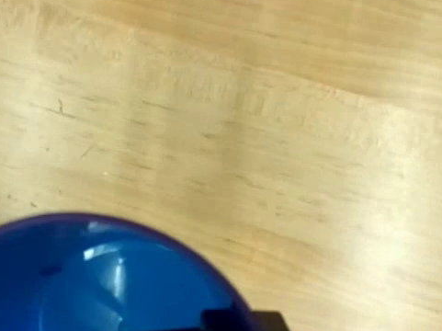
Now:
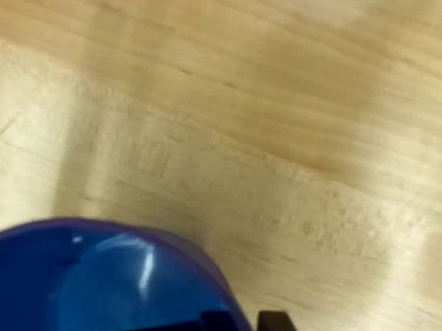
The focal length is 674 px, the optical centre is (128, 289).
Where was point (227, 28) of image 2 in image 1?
[299, 1]
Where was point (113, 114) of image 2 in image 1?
[221, 73]
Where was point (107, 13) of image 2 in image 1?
[212, 0]
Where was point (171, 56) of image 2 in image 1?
[260, 26]
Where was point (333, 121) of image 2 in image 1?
[382, 60]
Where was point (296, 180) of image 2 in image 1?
[358, 106]
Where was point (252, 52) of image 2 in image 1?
[319, 17]
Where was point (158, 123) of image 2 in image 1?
[254, 76]
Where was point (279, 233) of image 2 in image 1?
[349, 146]
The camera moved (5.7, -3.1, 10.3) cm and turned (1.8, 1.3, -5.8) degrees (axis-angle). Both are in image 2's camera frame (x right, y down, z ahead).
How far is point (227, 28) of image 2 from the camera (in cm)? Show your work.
In image 1: (299, 1)
Lens distortion: small
Without the rotation = (299, 1) rotated by (-1.8, -1.3, 5.8) degrees = (307, 45)
Shift in x = 307 - 227 = 80 px
Pixels from centre = 307 - 128 = 179 px
Depth = (focal length * move right - pixels from centre * move ahead) / shift = (674 * 5.7 - 179 * 10.3) / 80 = (3841.8 - 1843.7) / 80 = 1998.1 / 80 = 25.0 cm
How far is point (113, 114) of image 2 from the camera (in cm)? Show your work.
In image 1: (221, 73)
Lens distortion: small
Without the rotation = (221, 73) rotated by (-1.8, -1.3, 5.8) degrees = (225, 106)
Shift in x = 225 - 113 = 112 px
Pixels from centre = 225 - 128 = 97 px
Depth = (focal length * move right - pixels from centre * move ahead) / shift = (674 * 5.7 - 97 * 10.3) / 112 = (3841.8 - 999.1) / 112 = 2842.7 / 112 = 25.4 cm
